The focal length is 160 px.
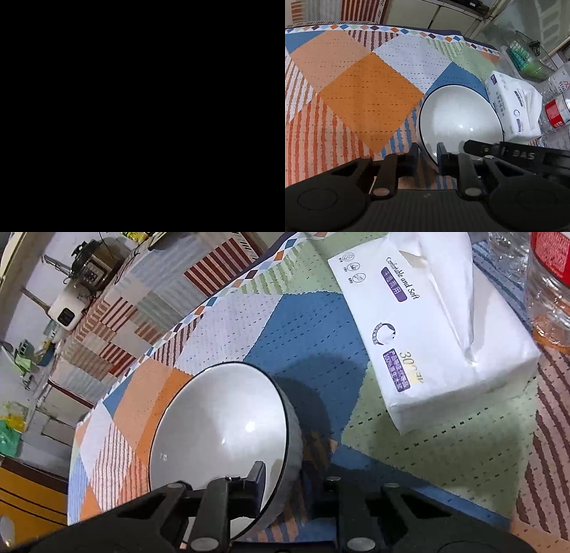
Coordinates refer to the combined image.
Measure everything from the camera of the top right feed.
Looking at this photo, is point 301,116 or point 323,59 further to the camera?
point 323,59

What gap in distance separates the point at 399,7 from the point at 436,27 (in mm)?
344

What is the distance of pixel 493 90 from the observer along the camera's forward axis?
283 millimetres

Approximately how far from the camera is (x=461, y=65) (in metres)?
0.321

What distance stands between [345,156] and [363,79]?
119mm

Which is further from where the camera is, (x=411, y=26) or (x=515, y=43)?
(x=411, y=26)

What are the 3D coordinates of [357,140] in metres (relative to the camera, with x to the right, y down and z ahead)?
(-0.088, 0.030, 0.180)

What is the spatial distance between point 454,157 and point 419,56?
0.233m

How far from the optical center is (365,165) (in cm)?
8.2

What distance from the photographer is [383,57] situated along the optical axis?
25.2 cm

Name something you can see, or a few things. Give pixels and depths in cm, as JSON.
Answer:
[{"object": "green basket", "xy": [526, 60], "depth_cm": 28.6}, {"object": "bowl", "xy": [458, 114], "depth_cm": 20.5}, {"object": "patchwork-covered bench", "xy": [361, 97], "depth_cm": 20.6}]

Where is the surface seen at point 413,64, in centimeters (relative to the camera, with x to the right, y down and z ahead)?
(-2.5, -9.4, 27.2)

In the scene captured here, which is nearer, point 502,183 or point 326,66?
point 502,183

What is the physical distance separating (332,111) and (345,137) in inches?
1.59

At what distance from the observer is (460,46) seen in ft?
1.130

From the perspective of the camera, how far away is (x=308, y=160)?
0.143 meters

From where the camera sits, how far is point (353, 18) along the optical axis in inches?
32.23

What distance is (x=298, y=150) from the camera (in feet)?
0.463
